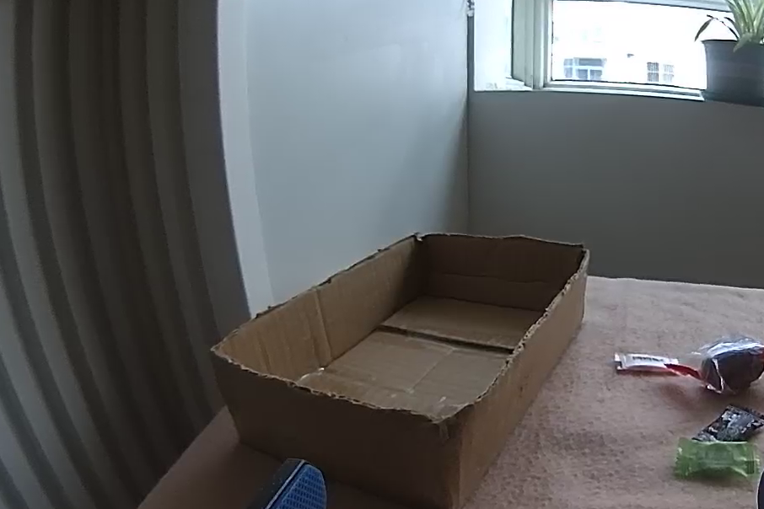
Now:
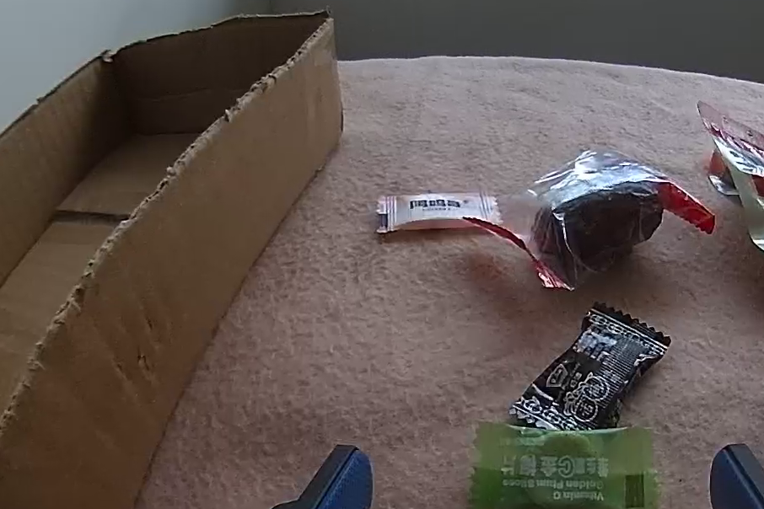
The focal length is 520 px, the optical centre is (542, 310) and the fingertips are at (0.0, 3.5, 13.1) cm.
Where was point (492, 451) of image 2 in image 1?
[686, 449]
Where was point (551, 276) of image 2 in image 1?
[710, 384]
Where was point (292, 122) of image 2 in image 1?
[570, 310]
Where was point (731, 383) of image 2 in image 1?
out of view
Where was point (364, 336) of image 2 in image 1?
[618, 409]
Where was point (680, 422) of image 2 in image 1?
out of view
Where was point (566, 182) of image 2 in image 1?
[715, 347]
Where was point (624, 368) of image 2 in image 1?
[745, 425]
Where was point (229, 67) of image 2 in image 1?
[509, 267]
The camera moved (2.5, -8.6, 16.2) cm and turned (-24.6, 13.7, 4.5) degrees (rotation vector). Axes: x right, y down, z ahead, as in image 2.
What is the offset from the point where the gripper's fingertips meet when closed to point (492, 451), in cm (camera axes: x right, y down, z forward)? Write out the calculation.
Same point in image 1: (686, 449)
Lens distortion: small
Corrected for the turn = (686, 449) rotated by (24.6, -13.7, -4.5) degrees = (556, 214)
Shift in y = 214 − 451 = -237 px
Pixels from centre = 214 − 310 = -96 px
Depth = (focal length × move down − pixels from centre × move ahead) / shift = (520 × (-8.6) − (-96) × 16.2) / (-237) = (-4472 − (-1555.2)) / (-237) = -2916.8 / (-237) = 12.3 cm
Right of the camera = (x − centre x) × depth / focal length = (492 − 542) × 12.3 / 520 = -1.2 cm
Down from the camera = (y − centre y) × depth / focal length = (451 − 310) × 12.3 / 520 = 3.3 cm
Offset = (right, down, depth) − fingertips = (-1.2, 3.3, 12.3) − (0.0, 3.5, 13.1) = (-1.2, -0.2, -0.8) cm
Would the fingertips close on that exact spot? yes
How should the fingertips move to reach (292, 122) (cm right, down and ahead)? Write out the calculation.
Same point in image 1: (570, 310)
Lens distortion: too large to triangulate
Depth by eye ≈ 17.1 cm
Right of the camera ≈ -9.5 cm
Down from the camera ≈ -7.1 cm
Offset = (right, down, depth) − fingertips = (-9.5, -7.1, 17.1) − (0.0, 3.5, 13.1) = (-9.5, -10.6, 4.0) cm
Would the fingertips close on that exact spot? no
